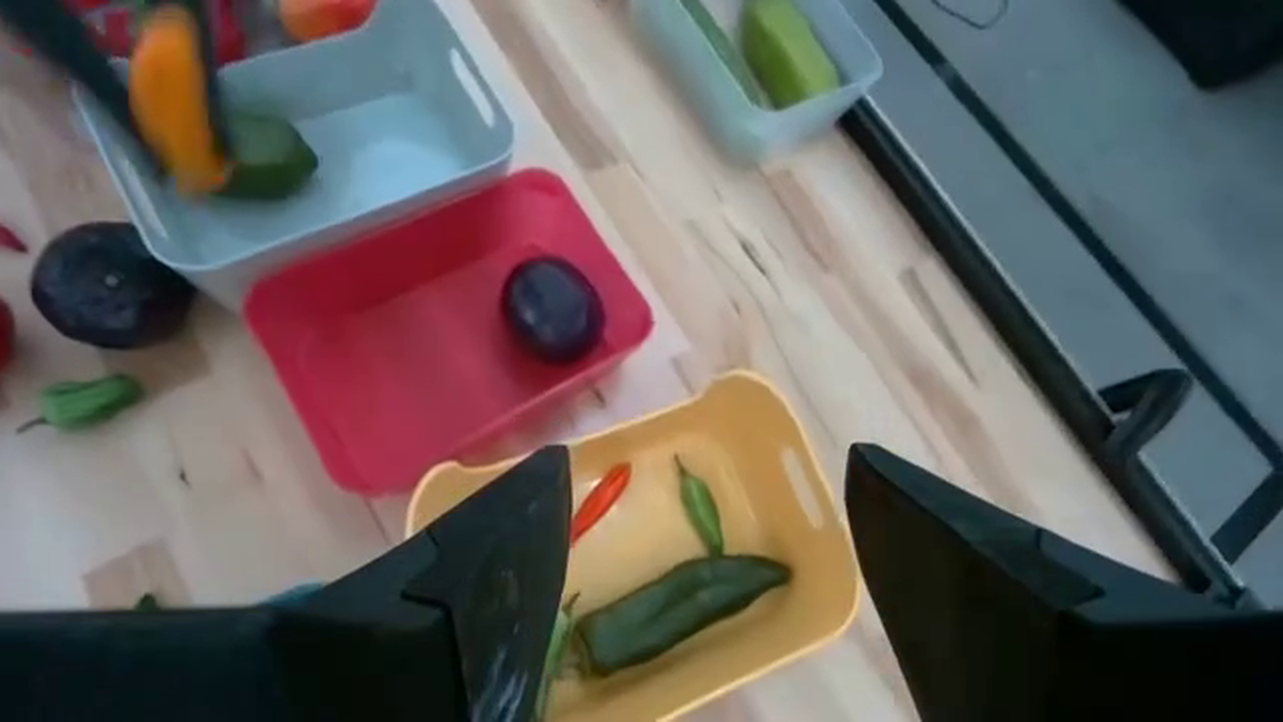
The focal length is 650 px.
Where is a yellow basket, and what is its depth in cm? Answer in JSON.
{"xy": [624, 556], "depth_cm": 37.8}
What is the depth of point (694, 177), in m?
0.491
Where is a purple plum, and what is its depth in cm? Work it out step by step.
Location: (550, 307)
Endpoints: (514, 269), (592, 347)
Size in the image = √((592 - 514)² + (347 - 269)²) = 110 px
Actual size ≈ 6.4 cm
Depth = focal length · actual size / size in the image = 650 · 6.4 / 110 = 37.8 cm
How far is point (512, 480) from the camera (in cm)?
9.0
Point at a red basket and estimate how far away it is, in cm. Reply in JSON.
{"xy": [401, 382], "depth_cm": 38.9}
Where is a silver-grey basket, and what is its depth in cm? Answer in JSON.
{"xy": [381, 139], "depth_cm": 44.2}
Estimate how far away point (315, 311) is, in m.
0.373
